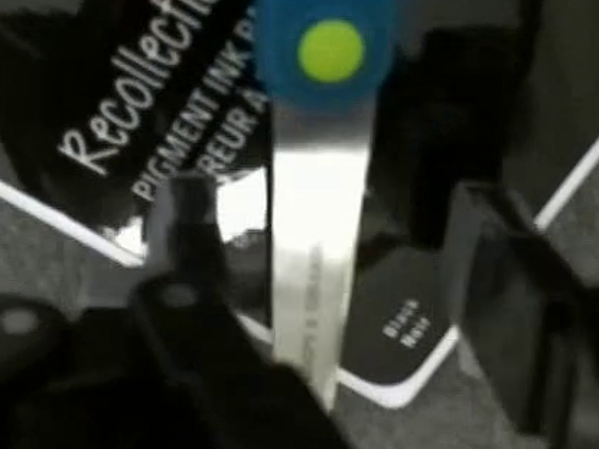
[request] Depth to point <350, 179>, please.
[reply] approx. 173mm
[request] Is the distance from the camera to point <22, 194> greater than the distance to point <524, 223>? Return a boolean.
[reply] true
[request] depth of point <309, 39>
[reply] approx. 157mm
